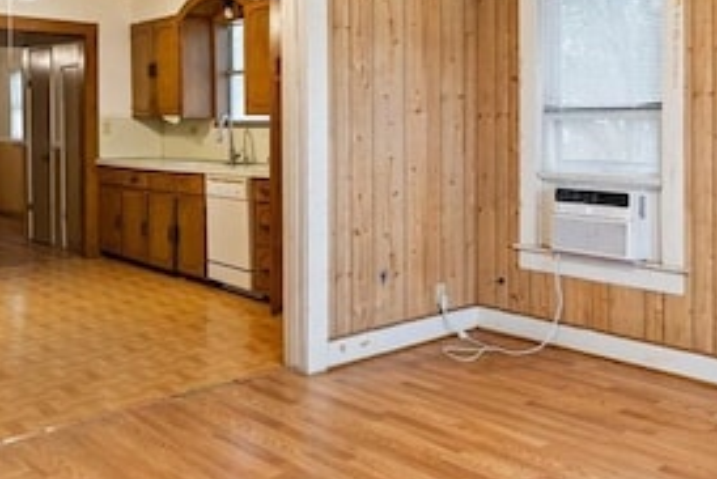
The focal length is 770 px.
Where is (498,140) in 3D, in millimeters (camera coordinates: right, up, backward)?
(831, 593, -4390)

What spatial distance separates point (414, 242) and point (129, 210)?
3.47m

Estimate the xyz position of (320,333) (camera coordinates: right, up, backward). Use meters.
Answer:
(-0.17, -0.44, -3.91)

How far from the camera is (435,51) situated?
427 centimetres

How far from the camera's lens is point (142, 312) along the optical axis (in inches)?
206

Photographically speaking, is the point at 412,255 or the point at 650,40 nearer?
the point at 650,40

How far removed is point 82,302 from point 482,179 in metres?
2.93

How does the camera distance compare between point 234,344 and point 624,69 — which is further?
point 234,344

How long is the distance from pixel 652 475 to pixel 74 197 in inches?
254

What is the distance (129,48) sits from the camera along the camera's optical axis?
7.55m

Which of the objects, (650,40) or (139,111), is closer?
(650,40)

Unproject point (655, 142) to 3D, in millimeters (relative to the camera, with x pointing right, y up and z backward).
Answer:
(1506, 493, -3705)

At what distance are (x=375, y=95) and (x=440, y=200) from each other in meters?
0.77

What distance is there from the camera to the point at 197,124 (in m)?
7.45

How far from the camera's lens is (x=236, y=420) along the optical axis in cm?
333

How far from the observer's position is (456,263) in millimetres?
4546

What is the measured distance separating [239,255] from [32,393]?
205 cm

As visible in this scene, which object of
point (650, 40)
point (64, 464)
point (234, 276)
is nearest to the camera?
point (64, 464)

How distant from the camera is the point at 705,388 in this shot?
351 cm

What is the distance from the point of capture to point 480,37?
14.4 ft

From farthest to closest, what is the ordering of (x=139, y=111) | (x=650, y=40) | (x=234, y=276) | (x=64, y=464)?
1. (x=139, y=111)
2. (x=234, y=276)
3. (x=650, y=40)
4. (x=64, y=464)

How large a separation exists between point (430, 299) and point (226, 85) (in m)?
3.49

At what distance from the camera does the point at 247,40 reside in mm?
6196
